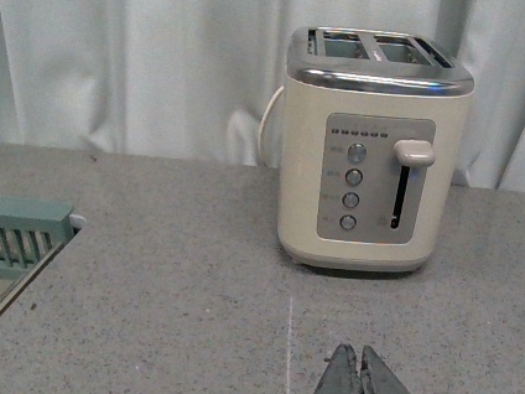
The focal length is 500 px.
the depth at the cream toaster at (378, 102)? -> 0.377 m
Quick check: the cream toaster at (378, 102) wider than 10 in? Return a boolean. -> False
